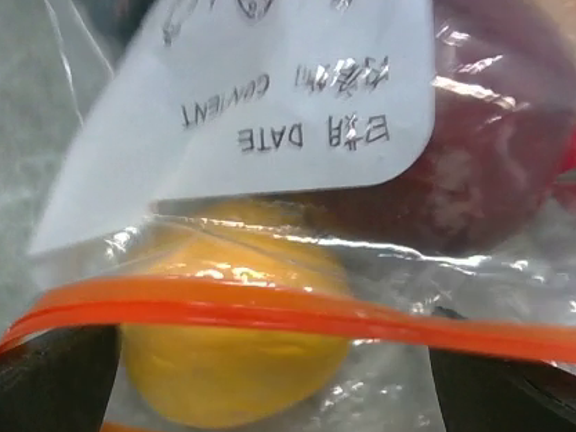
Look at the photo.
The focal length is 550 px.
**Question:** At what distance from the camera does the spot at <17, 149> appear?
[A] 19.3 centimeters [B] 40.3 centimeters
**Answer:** A

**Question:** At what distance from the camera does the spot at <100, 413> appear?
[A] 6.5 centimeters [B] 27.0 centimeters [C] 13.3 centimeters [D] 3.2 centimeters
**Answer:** C

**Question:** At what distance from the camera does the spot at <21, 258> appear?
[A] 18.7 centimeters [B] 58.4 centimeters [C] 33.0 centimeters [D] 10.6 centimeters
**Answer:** A

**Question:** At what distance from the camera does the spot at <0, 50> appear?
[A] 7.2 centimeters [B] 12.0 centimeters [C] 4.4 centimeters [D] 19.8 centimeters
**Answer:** D

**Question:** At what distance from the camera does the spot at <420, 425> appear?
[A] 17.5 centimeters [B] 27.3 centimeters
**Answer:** A

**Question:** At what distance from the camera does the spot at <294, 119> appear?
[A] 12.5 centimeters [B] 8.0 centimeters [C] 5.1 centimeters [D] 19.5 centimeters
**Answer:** A

